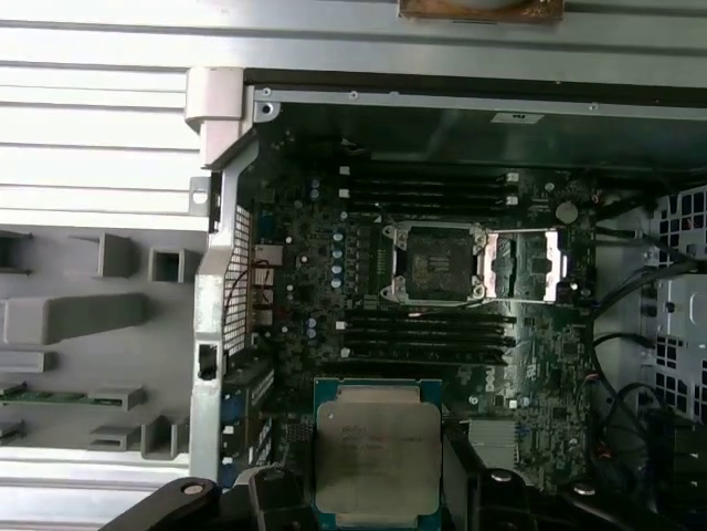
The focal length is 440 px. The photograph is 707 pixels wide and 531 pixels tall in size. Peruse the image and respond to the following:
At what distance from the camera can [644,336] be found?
40.7 centimetres

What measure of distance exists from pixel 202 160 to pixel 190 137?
0.632 feet

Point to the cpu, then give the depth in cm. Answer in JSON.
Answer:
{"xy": [379, 457], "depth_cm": 14.9}

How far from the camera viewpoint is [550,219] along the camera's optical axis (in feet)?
1.301

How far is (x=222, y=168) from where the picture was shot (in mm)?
262

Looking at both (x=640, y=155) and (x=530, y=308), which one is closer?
(x=640, y=155)

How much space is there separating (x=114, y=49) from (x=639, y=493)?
62.9 cm

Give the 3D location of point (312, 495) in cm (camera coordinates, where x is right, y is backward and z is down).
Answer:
(-1.3, -14.4, 7.4)

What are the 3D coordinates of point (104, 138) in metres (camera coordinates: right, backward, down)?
(-0.239, -0.420, -0.127)

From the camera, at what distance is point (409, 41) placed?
0.424 meters

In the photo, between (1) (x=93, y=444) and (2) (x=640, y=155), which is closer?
(2) (x=640, y=155)

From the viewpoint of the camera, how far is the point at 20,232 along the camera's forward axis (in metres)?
0.411

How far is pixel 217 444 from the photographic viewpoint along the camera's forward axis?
9.55 inches

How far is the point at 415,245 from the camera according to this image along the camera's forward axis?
1.291 feet

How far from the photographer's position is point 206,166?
0.835ft

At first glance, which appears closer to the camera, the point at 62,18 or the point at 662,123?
the point at 662,123

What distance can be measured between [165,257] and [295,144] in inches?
5.95

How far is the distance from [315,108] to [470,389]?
275mm
